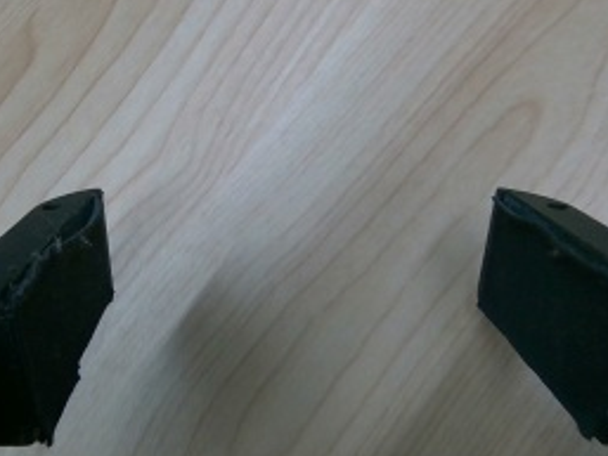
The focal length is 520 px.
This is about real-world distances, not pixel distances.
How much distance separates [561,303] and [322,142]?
0.065 meters

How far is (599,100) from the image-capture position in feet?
0.391

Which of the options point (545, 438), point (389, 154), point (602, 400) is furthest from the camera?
point (389, 154)

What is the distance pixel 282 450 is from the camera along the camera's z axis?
104 mm

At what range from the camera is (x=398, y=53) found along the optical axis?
0.129 m

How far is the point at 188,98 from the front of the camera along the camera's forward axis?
0.133 m

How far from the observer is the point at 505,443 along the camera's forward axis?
0.100m

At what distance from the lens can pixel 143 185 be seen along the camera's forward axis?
0.127 metres

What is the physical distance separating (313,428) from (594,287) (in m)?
0.059

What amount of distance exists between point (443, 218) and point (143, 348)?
0.239ft

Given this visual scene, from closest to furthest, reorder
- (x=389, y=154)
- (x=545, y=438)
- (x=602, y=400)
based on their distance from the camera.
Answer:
(x=602, y=400) → (x=545, y=438) → (x=389, y=154)

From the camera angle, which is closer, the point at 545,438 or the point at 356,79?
the point at 545,438

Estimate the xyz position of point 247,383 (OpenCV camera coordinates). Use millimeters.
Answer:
(-12, 33, 109)

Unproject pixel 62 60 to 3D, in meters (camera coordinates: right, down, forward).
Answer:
(-0.069, -0.048, 0.142)

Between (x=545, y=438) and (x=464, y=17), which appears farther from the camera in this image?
(x=464, y=17)

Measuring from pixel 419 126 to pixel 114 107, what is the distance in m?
0.079

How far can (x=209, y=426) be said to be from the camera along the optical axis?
0.350 feet

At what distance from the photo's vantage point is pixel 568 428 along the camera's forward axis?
100mm

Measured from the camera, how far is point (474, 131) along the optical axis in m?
0.120

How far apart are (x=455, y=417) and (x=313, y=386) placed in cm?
2.8

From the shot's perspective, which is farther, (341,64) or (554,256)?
(341,64)

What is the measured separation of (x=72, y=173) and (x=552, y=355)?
11.5 cm

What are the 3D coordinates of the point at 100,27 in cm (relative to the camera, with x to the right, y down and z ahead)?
(-5.9, -5.8, 14.4)
